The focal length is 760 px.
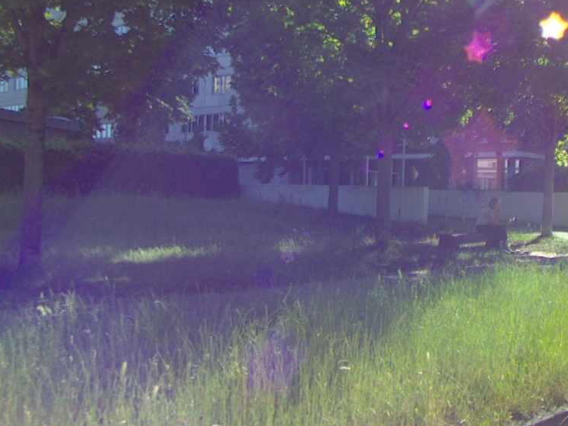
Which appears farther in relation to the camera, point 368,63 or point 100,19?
point 368,63

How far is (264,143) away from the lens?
186 feet

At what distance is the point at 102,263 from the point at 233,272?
195 cm

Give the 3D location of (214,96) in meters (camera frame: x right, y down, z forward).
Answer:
(-6.83, -11.17, 76.03)

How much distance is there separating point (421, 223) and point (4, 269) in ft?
54.9

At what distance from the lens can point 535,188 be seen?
28185 mm

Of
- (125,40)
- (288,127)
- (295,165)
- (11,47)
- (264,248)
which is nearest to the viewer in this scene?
(125,40)

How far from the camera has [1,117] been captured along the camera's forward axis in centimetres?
3381

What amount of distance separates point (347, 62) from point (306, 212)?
39.6 feet

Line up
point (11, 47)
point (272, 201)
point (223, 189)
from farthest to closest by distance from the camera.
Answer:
point (223, 189) → point (272, 201) → point (11, 47)

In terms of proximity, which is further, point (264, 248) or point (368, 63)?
point (264, 248)

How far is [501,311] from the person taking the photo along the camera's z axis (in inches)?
237

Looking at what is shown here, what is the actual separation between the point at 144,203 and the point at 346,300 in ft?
62.3

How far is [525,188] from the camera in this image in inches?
1121

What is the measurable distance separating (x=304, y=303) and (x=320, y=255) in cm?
683

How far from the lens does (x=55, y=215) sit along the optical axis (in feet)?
50.2

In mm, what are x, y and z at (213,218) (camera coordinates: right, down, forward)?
(-1848, 153, 20259)

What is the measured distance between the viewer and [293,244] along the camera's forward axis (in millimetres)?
13908

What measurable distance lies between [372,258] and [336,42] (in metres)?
4.50

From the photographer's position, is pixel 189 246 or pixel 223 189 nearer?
pixel 189 246

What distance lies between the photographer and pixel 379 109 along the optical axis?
15.0 metres

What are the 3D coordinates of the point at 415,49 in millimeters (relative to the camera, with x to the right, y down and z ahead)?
(2433, -2888, 13745)

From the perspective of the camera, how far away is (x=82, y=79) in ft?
29.1
